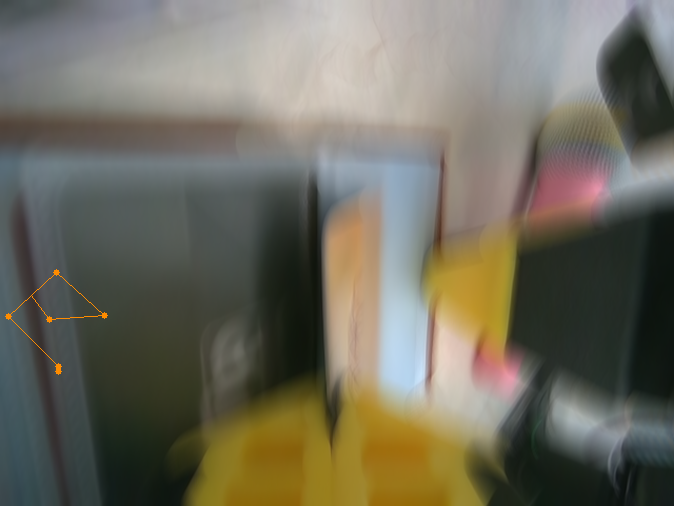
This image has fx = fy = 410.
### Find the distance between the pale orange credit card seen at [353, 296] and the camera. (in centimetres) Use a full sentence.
Seen from the camera, the pale orange credit card seen at [353, 296] lies at a depth of 11.3 centimeters.

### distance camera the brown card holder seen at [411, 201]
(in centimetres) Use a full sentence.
The estimated depth of the brown card holder seen at [411, 201] from the camera is 13.9 centimeters.

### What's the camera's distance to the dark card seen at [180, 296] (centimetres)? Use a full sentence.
The dark card seen at [180, 296] appears at a camera distance of 7.7 centimeters.

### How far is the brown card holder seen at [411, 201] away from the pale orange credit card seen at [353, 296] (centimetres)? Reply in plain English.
Straight-line distance, the brown card holder seen at [411, 201] to the pale orange credit card seen at [353, 296]: 4.4 centimeters.

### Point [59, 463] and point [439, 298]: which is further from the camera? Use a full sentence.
Out of point [59, 463] and point [439, 298], the one further from the camera is point [439, 298].

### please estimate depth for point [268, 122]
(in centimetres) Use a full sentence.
The z-distance from the camera to point [268, 122] is 9.6 centimeters.

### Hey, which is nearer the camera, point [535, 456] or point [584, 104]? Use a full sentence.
Of point [535, 456] and point [584, 104], the camera is closer to point [584, 104].

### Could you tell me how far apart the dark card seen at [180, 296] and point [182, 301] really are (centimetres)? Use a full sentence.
The dark card seen at [180, 296] and point [182, 301] sit about 0.1 centimeters from each other.

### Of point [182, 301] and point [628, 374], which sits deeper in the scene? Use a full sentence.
For point [182, 301] versus point [628, 374], the deeper object is point [628, 374].

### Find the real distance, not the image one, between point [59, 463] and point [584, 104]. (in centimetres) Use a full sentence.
The straight-line distance between point [59, 463] and point [584, 104] is 28.0 centimeters.

